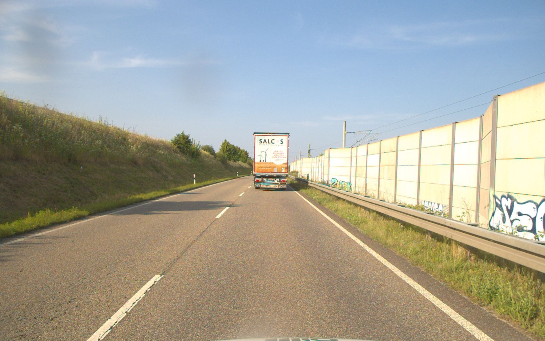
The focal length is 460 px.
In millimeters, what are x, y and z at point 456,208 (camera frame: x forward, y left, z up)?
(22697, -8915, -1909)

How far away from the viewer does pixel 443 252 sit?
311 inches

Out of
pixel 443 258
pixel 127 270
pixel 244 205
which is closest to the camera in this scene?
pixel 127 270

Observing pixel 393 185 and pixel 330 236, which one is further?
pixel 393 185

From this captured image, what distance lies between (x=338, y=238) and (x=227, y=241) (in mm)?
2515

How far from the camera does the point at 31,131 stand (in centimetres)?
2325

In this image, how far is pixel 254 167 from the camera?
1276 inches

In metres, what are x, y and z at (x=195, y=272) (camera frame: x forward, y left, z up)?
(6.82, 1.22, -1.48)

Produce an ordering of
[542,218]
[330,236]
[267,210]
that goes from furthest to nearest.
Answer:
[267,210] → [542,218] → [330,236]

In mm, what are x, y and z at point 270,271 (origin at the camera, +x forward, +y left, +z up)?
(6956, 106, -1501)

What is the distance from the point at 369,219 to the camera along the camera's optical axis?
1331 centimetres

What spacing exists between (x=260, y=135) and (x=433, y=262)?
25.5 m

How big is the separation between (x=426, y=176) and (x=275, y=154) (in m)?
10.4

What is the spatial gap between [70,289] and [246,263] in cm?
280

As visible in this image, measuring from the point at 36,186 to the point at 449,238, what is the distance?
1690cm

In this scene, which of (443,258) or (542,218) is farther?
(542,218)

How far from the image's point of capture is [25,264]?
7300 mm

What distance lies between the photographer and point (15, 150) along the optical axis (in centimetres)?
2023

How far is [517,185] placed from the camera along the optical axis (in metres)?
13.9

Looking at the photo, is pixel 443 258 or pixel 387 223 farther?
pixel 387 223

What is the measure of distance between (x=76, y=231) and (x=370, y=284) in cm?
789

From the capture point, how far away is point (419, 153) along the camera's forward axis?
28577 millimetres

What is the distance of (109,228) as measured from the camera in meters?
11.6
